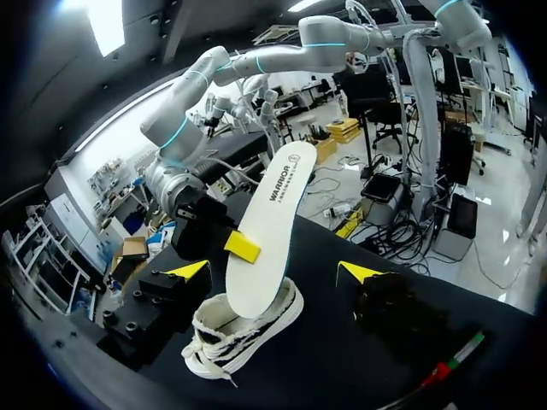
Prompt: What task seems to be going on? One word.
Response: Insertion

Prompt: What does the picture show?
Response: In a lab full of robot arms and equipment, a white insole is being held over a shoe on a dark table.

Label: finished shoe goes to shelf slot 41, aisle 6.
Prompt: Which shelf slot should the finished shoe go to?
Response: The finished shoe should go to shelf slot 41.

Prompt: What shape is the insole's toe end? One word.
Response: Rounded

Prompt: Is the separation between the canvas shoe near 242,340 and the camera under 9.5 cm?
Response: No.

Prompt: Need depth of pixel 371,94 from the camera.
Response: Around 110.1 cm.

